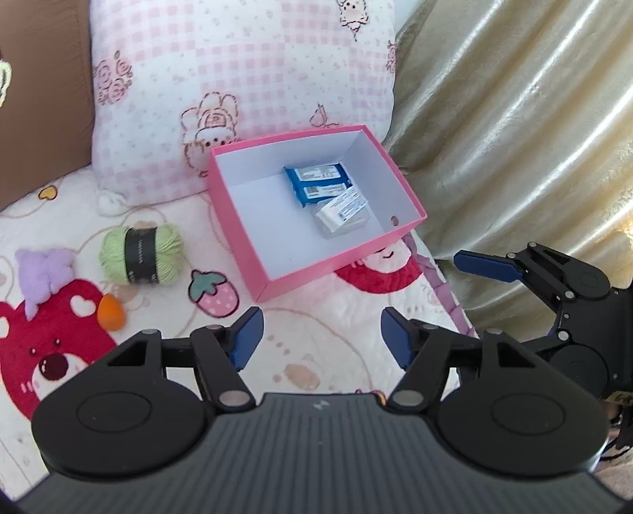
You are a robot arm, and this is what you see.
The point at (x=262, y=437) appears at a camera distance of 49 mm.
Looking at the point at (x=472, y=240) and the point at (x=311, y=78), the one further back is the point at (x=472, y=240).
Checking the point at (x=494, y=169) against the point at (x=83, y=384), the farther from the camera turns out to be the point at (x=494, y=169).
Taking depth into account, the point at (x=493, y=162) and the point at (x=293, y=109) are 501 mm apart.
